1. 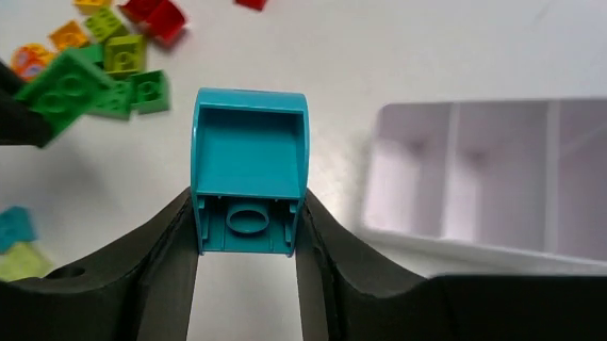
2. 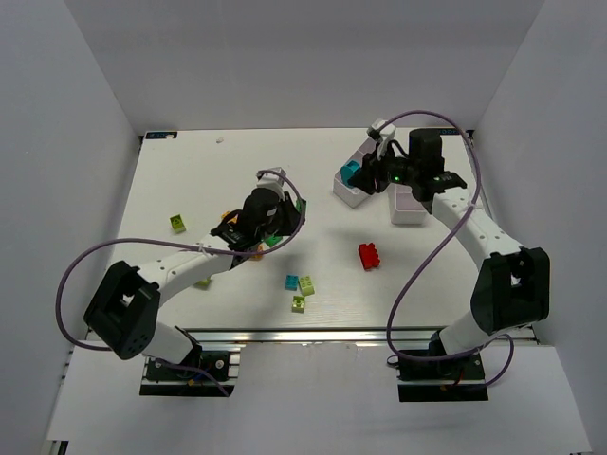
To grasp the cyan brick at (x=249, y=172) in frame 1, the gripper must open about 3.4cm.
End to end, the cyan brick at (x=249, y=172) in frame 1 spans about 5.3cm.
